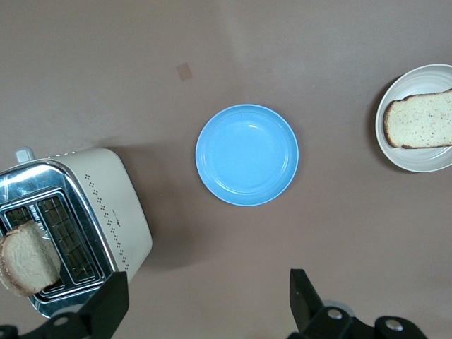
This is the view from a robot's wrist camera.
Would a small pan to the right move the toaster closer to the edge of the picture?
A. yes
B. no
A
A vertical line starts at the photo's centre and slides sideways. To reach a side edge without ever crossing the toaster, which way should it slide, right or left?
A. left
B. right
B
